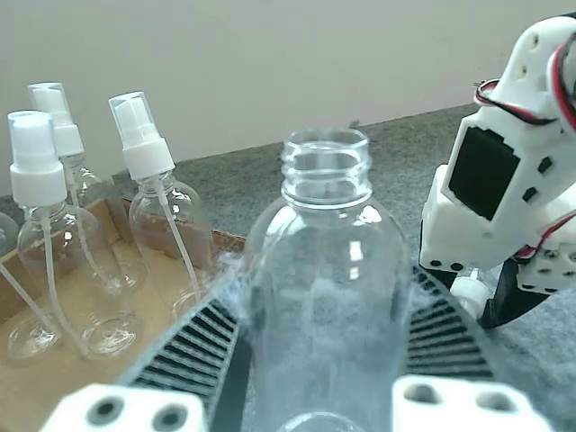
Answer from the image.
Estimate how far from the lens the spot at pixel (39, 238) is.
From the lens, the spot at pixel (39, 238) is about 21.0 centimeters away.
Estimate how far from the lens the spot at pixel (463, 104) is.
From the lens, the spot at pixel (463, 104) is about 51.3 centimeters away.
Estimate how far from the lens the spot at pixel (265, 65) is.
From the lens, the spot at pixel (265, 65) is about 42.5 centimeters away.
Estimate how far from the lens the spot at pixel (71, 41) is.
From the lens, the spot at pixel (71, 41) is about 37.2 centimeters away.
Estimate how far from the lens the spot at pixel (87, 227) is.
From the lens, the spot at pixel (87, 227) is about 23.2 centimeters away.
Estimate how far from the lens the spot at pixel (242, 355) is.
From the lens, the spot at pixel (242, 355) is about 10.5 centimeters away.
